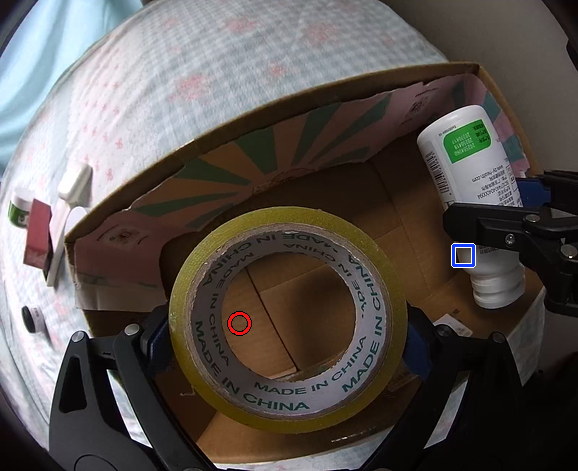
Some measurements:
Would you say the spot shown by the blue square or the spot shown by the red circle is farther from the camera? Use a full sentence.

As for the spot shown by the blue square and the spot shown by the red circle, the farther away is the spot shown by the red circle.

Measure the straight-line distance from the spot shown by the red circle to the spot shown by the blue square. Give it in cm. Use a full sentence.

The actual distance between the spot shown by the red circle and the spot shown by the blue square is close to 17.0 cm.

